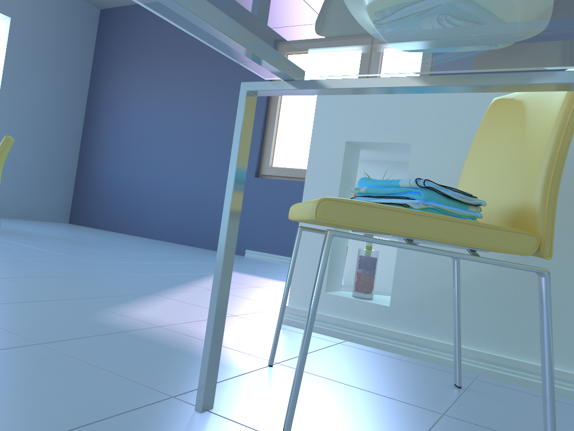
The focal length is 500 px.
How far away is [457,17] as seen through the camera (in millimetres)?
548

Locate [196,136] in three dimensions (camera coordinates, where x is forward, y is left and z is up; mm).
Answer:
(4844, 882, 773)

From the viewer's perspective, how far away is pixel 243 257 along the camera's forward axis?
14.0 feet

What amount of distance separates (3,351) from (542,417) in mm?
1115

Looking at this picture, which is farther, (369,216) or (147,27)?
(147,27)

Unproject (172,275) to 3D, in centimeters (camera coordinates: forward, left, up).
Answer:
(247, 57, -30)

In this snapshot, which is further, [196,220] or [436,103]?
[196,220]

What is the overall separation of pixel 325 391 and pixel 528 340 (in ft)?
2.01

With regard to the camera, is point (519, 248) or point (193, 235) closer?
point (519, 248)

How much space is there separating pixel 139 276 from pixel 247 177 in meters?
2.31

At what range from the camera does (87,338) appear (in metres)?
1.16

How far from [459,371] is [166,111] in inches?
176

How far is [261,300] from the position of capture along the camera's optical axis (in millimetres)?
2084

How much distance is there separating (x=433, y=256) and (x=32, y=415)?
107cm

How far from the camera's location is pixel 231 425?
31.1 inches

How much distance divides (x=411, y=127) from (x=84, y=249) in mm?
2374

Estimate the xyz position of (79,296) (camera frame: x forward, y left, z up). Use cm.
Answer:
(164, 68, -27)

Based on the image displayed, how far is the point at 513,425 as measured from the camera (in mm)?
972

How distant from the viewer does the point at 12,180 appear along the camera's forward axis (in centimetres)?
509

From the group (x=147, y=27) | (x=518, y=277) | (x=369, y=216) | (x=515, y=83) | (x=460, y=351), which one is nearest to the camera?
(x=515, y=83)

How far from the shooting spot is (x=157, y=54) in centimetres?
522

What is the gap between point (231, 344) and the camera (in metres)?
1.29

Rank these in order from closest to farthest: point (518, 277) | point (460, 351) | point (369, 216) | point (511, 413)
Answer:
point (369, 216), point (511, 413), point (460, 351), point (518, 277)
